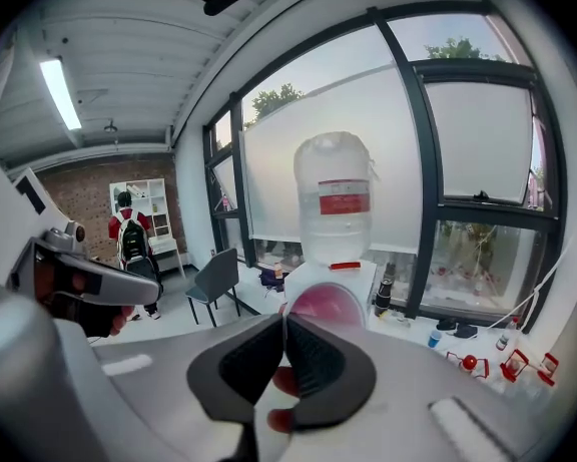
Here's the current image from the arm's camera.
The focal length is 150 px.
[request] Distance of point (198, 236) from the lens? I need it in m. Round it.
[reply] 2.15
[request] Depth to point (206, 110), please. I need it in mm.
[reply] 1671
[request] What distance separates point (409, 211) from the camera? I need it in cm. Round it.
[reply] 76
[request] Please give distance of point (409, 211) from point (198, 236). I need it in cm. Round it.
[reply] 252
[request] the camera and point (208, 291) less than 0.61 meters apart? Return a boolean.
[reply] False
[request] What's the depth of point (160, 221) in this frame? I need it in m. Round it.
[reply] 2.33
